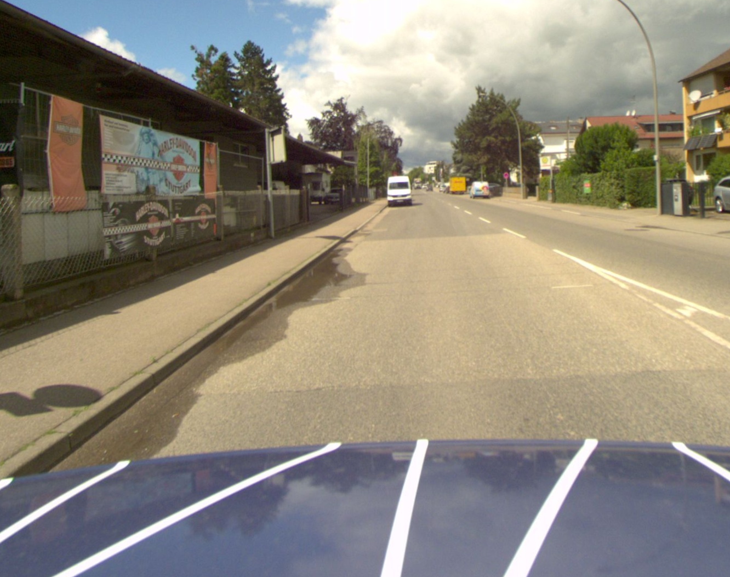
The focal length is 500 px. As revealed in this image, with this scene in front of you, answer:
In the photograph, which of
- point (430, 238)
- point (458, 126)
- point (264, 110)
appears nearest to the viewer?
point (430, 238)

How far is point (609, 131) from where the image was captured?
25118mm

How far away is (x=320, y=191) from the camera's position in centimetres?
4398

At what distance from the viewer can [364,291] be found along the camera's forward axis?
844 centimetres

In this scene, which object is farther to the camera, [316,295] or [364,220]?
[364,220]

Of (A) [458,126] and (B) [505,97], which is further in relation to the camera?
(A) [458,126]

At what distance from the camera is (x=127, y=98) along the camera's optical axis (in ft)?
50.3

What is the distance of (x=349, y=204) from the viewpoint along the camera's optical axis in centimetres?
3481

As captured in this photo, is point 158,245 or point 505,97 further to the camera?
point 505,97

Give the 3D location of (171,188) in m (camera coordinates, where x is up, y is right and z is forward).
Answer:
(2.30, -4.27, 11.59)

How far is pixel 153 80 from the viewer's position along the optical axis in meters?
11.2

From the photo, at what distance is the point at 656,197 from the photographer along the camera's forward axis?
23.1 meters

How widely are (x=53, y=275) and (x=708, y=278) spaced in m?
10.4

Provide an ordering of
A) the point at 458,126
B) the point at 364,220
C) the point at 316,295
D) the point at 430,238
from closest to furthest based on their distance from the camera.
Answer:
1. the point at 316,295
2. the point at 430,238
3. the point at 364,220
4. the point at 458,126

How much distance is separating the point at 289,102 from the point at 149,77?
6250 cm

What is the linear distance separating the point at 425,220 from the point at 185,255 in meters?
15.0

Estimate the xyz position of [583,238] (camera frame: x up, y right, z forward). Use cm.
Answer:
(136, 627, 1358)

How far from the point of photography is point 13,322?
6.09 metres

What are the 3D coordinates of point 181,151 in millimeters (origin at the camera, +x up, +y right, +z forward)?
(3260, -4268, 11945)

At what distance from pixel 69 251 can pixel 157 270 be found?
1.30m

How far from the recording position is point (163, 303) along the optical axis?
778cm

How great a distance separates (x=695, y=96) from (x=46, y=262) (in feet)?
133

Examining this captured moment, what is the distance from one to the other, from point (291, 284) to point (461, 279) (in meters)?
3.01
